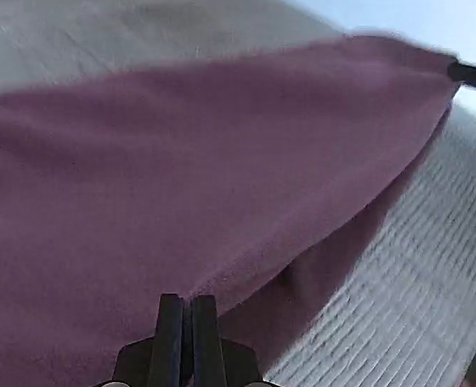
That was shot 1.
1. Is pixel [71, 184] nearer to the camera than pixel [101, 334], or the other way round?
Between pixel [101, 334] and pixel [71, 184], the one more in the foreground is pixel [101, 334].
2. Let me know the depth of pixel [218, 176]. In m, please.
Pixel [218, 176] sits 0.213 m from the camera.
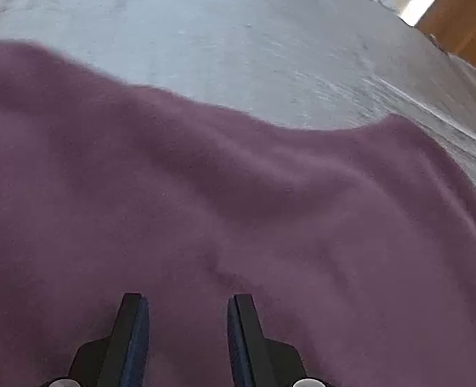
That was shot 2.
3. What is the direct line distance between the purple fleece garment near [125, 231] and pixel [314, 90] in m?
The direct distance between the purple fleece garment near [125, 231] and pixel [314, 90] works out to 0.204 m.
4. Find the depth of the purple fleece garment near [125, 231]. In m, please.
The distance from the camera to the purple fleece garment near [125, 231] is 0.138 m.
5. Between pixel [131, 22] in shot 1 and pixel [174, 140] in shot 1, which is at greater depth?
Between pixel [131, 22] in shot 1 and pixel [174, 140] in shot 1, the object deeper in the scene is pixel [131, 22] in shot 1.
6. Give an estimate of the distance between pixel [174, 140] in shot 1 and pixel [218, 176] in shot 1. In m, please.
Pixel [174, 140] in shot 1 and pixel [218, 176] in shot 1 sit about 0.032 m from each other.
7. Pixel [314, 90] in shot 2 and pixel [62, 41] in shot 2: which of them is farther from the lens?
Between pixel [314, 90] in shot 2 and pixel [62, 41] in shot 2, the greater distance from the camera belongs to pixel [314, 90] in shot 2.
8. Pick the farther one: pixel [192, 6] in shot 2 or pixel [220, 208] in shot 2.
Checking pixel [192, 6] in shot 2 against pixel [220, 208] in shot 2, the farther from the camera turns out to be pixel [192, 6] in shot 2.
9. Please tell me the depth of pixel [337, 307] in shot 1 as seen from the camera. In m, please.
In camera coordinates, pixel [337, 307] in shot 1 has a depth of 0.197 m.
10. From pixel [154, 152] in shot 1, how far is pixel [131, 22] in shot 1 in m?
A straight line from pixel [154, 152] in shot 1 to pixel [131, 22] in shot 1 would be 0.195 m long.
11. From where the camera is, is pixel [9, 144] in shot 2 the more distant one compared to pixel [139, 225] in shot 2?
No
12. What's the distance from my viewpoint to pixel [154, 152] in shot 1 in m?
Pixel [154, 152] in shot 1 appears at a camera distance of 0.214 m.
